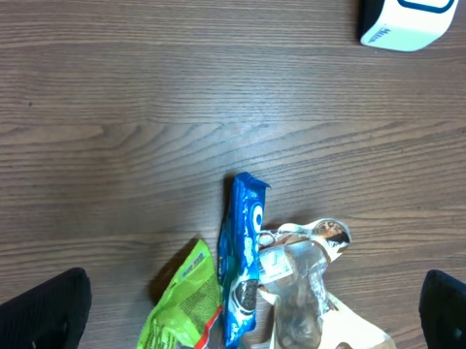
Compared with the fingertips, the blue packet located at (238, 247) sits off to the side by 0.6in left.
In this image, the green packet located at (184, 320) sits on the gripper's left.
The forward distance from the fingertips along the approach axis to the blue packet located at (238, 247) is 7.8in.
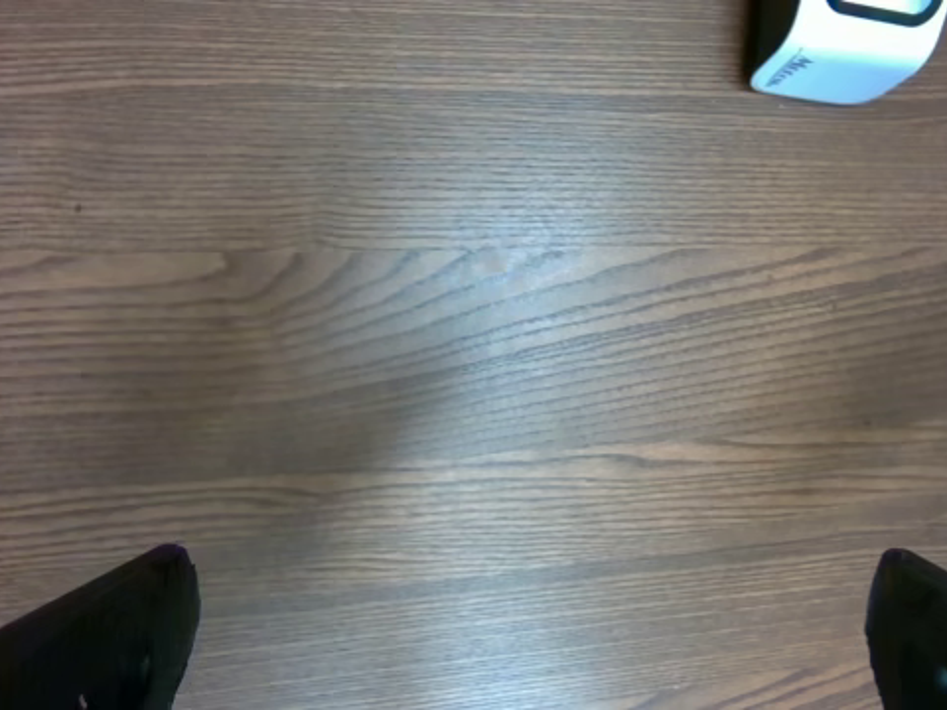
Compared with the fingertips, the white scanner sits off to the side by 6.7in right.
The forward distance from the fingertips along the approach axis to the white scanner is 12.3in.
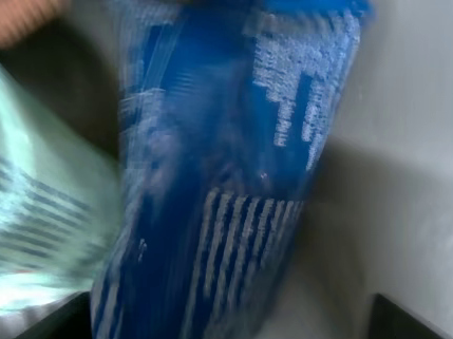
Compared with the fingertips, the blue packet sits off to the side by 0.1in right.
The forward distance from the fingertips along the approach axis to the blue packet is 0.5in.
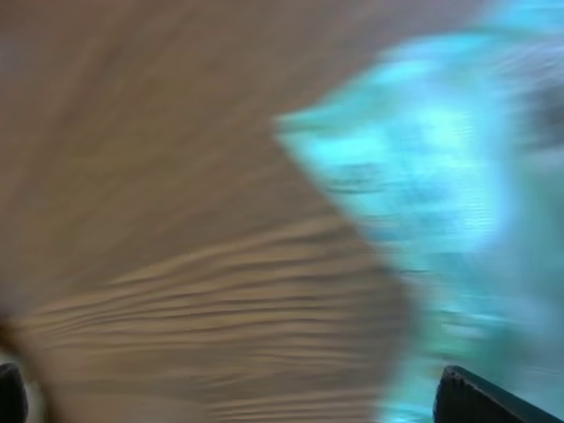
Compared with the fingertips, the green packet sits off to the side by 3.1in right.
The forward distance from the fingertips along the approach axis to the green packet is 2.5in.
